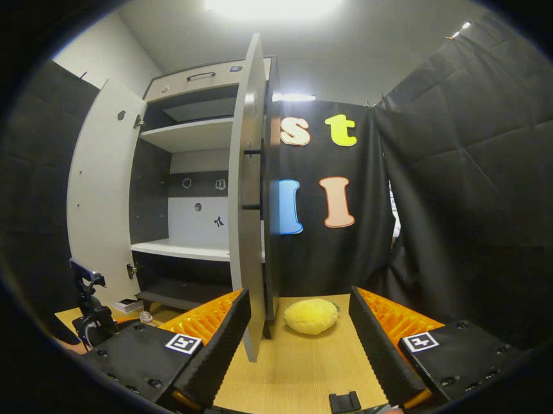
Camera distance of the surface at [345, 174], in m? Leave out the unit.

1.089

From where this photo was taken, how far away is the surface at [448, 310], in m? Leave out the unit.

0.485

How much extra depth does the surface at [356, 239] have over the surface at [208, 113], in m? Leave out the unit.

0.240

the camera and the surface at [131, 130] more than 1 m apart?

no

Give me the range from the camera to the surface at [166, 114]. [m] Leave out the unit.

0.728

